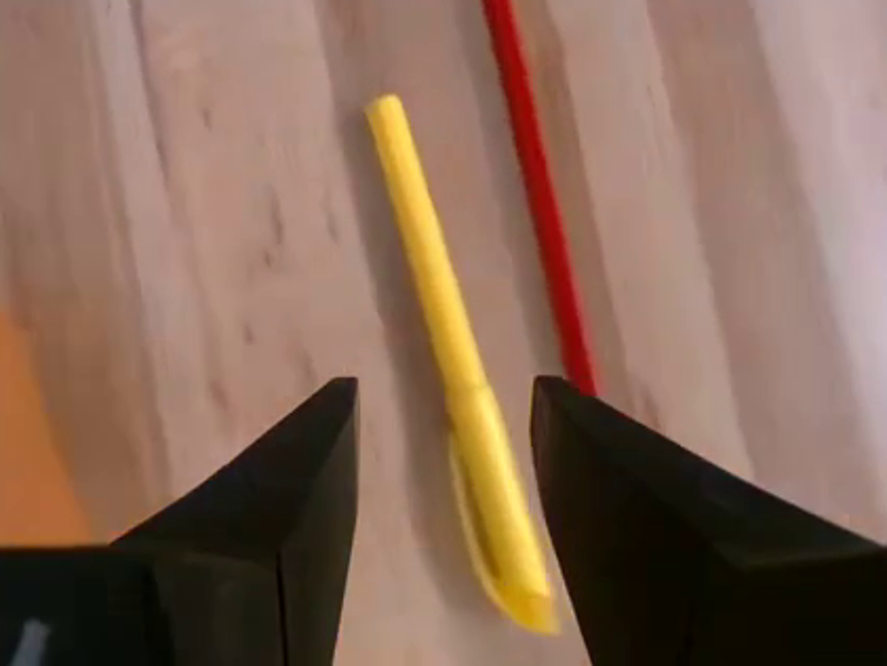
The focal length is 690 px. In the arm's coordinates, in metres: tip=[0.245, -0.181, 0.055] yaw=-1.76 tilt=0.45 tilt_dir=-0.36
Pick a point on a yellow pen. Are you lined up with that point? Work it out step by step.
Yellow pen: at (466, 384)
Going straight down, the gripper lands at: (409, 380)
Offset right in the image ≈ 0.013 m
Offset up in the image ≈ -0.001 m
Image right, in the arm's axes = (cos(yaw), sin(yaw)) = (cos(-1.76), sin(-1.76)) = (-0.188, -0.982)
Image up, in the arm's axes = (-sin(yaw), cos(yaw)) = (0.982, -0.188)
Move = offset right × image right + offset up × image up = 0.013 × (-0.188, -0.982) + (-0.001) × (0.982, -0.188) = (-0.003, -0.013) m
New position = tip + move = (0.245, -0.181) + (-0.003, -0.013) = (0.242, -0.194) m
Distance to move = √((-0.003)² + (-0.013)²) = 0.013 m
Lined up (within 0.02 m)? 0.013 < 0.02, so yes
